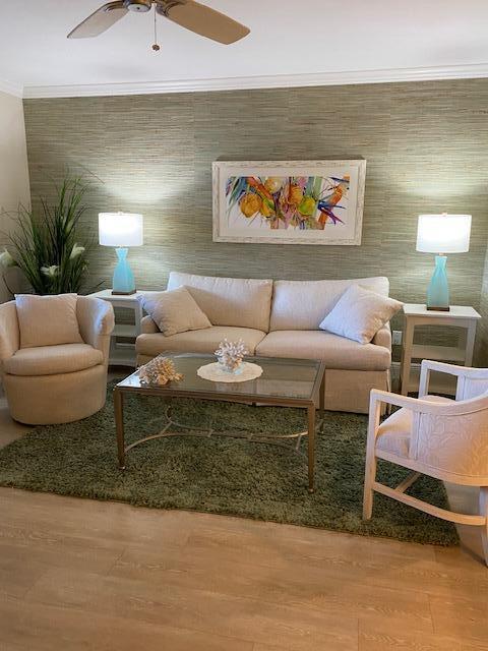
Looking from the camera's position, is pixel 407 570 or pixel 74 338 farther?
pixel 74 338

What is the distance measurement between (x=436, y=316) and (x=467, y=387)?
4.11 feet

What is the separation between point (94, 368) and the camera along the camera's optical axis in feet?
11.3

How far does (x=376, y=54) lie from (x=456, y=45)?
0.51 m

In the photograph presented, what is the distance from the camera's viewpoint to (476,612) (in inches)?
73.0

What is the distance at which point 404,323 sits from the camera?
4223 millimetres

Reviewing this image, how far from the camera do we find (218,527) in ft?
7.65

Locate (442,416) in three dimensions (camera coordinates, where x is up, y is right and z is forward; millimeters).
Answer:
(-373, 815, 2082)

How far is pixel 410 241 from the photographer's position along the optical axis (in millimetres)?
4199

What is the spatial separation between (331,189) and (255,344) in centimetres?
151

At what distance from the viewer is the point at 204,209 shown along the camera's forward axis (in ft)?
14.9

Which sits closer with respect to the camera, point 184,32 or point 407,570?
point 407,570

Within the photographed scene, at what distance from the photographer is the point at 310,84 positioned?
4113 mm

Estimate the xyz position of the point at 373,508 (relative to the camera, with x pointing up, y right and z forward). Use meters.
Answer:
(-0.88, 0.63, 2.45)

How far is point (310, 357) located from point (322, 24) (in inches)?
81.1

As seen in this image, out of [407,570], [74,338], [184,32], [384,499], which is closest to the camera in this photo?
[407,570]

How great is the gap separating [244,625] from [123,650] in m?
0.42

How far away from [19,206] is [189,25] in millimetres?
3181

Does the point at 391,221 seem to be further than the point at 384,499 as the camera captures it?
Yes

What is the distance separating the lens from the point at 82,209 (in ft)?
15.8

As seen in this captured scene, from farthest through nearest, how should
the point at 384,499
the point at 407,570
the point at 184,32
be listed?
the point at 184,32, the point at 384,499, the point at 407,570

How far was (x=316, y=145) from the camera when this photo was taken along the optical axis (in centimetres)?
422

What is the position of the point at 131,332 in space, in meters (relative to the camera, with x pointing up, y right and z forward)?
(-0.06, -1.00, 4.51)
